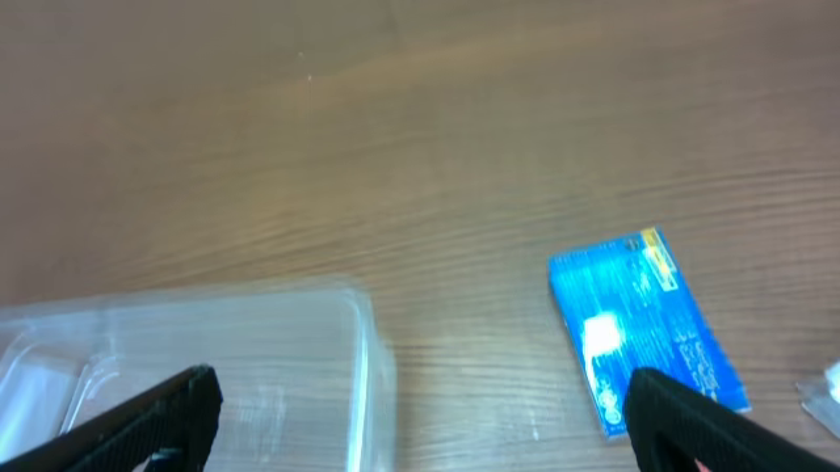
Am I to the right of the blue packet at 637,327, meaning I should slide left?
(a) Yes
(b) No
b
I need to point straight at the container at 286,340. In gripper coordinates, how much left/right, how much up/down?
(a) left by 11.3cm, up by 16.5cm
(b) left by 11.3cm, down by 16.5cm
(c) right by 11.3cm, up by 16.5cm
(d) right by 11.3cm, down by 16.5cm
b
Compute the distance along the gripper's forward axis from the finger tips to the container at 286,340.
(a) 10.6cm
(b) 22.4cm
b
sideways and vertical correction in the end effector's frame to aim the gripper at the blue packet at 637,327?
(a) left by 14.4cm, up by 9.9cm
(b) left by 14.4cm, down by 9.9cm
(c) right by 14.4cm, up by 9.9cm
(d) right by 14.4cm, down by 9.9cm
d
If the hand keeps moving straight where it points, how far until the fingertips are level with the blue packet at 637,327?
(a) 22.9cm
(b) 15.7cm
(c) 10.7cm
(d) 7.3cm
b
